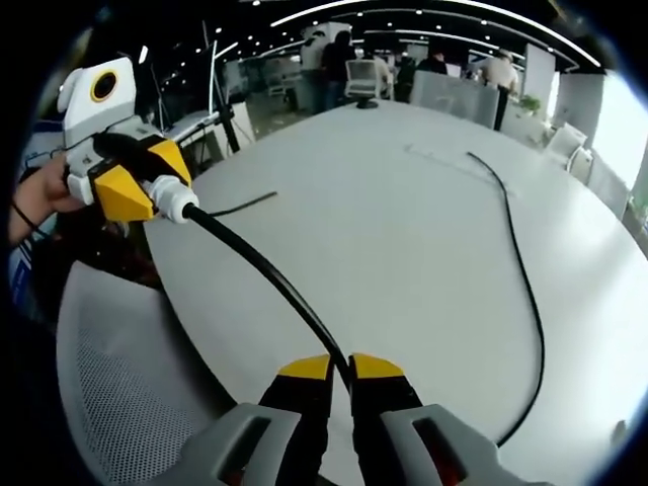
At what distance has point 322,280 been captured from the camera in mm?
257

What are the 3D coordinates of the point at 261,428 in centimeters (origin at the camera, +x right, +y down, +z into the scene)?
(-2.2, 5.3, 4.6)

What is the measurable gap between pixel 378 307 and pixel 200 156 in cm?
275.4

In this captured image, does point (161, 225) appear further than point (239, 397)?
Yes

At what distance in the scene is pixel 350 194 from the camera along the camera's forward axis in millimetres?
364

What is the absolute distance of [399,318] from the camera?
21.6 cm

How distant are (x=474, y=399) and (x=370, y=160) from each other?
0.47m

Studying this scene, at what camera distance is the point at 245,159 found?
525mm

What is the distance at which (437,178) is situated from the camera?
0.38 m

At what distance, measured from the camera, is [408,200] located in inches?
13.42

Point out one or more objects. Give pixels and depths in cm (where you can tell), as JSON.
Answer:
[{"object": "gland", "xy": [174, 198], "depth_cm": 8.0}, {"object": "cable", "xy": [273, 282]}]

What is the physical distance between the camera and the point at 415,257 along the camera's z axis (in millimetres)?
265

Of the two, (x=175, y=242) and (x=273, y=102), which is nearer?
(x=175, y=242)

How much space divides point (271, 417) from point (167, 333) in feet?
0.95

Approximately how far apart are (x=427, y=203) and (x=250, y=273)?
30.1 centimetres

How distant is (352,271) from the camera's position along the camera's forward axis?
0.858ft

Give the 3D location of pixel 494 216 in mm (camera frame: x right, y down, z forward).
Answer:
(291, -65, 304)

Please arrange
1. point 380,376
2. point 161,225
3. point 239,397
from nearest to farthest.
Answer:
point 380,376
point 239,397
point 161,225
